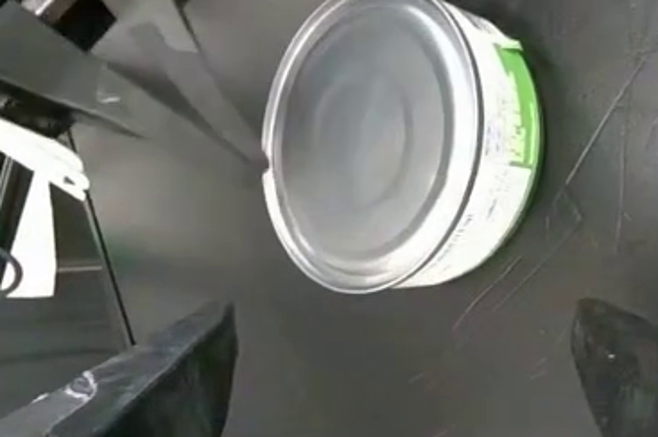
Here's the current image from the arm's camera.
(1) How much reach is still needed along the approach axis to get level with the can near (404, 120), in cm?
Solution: 4.9 cm
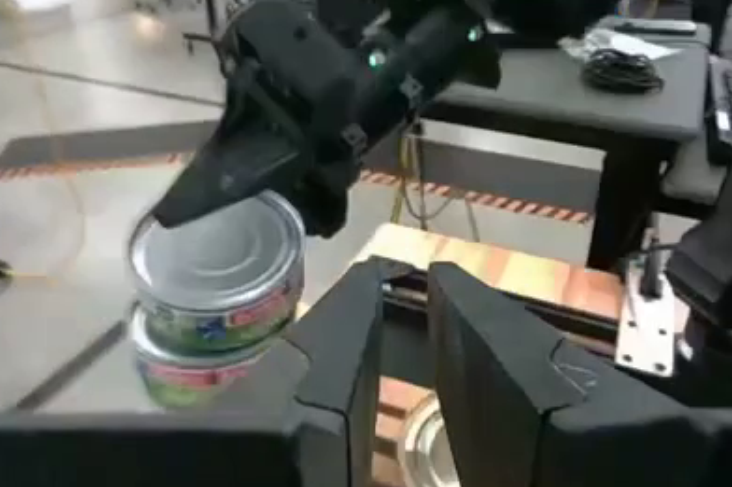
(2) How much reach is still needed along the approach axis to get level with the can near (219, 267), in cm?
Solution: 15.4 cm
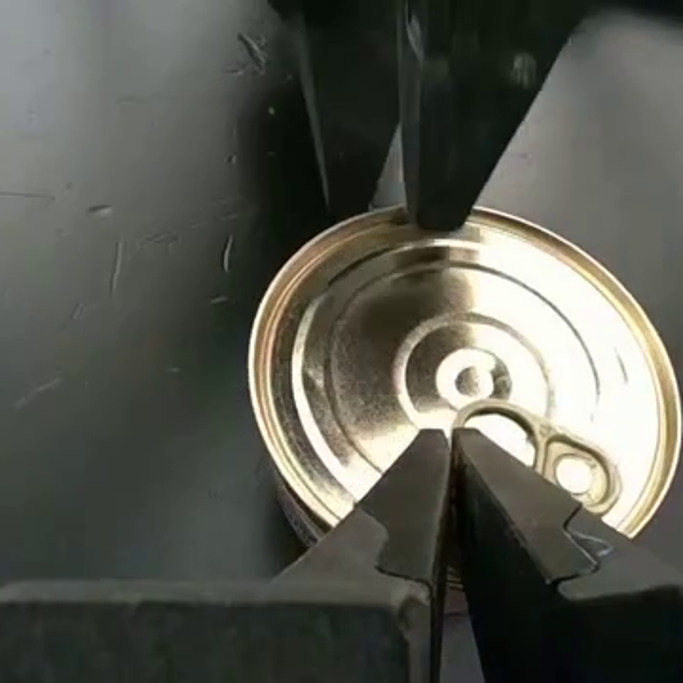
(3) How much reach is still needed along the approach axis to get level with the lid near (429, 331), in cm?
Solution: 2.1 cm
